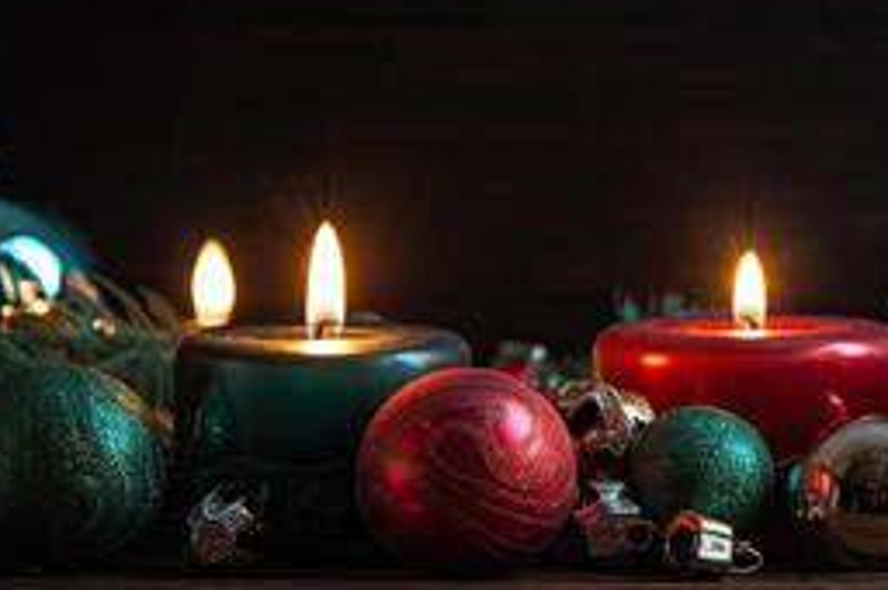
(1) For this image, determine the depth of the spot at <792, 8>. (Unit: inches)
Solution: Roughly 52.5 in from the viewpoint.
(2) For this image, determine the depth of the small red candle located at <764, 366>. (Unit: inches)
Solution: Roughly 33.3 in from the viewpoint.
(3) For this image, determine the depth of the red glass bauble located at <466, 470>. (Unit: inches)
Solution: Roughly 31.0 in from the viewpoint.
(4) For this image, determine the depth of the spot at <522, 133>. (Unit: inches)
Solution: Roughly 52.9 in from the viewpoint.
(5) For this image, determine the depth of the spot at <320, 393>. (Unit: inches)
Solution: Roughly 32.2 in from the viewpoint.
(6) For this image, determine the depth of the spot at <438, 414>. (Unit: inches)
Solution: Roughly 31.0 in from the viewpoint.
